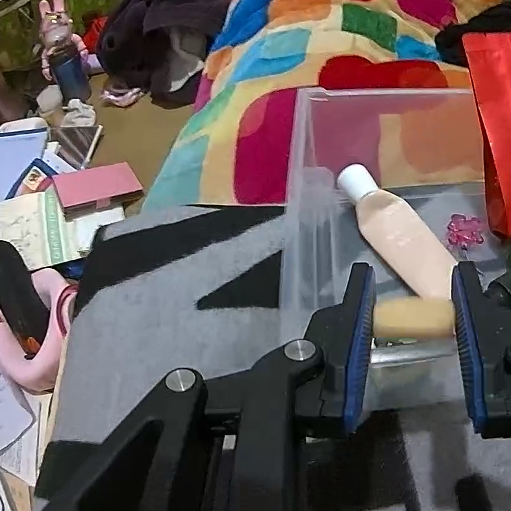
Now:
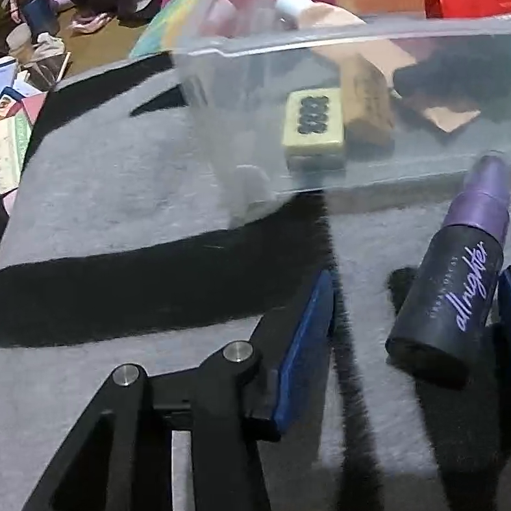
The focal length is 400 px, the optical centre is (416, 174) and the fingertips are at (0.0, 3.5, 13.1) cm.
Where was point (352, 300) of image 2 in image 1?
[424, 505]
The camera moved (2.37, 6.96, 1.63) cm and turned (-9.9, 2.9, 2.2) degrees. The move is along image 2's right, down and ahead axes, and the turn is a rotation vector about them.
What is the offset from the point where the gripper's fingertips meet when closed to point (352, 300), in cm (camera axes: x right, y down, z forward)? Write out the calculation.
In image 1: (424, 505)
Lens distortion: too large to triangulate
Depth ≈ 12.8 cm
Right of the camera ≈ -2.1 cm
Down from the camera ≈ 4.2 cm
Offset = (right, down, depth) − fingertips = (-2.1, 4.2, 12.8) − (0.0, 3.5, 13.1) = (-2.1, 0.7, -0.3) cm
Between the fingers? maybe
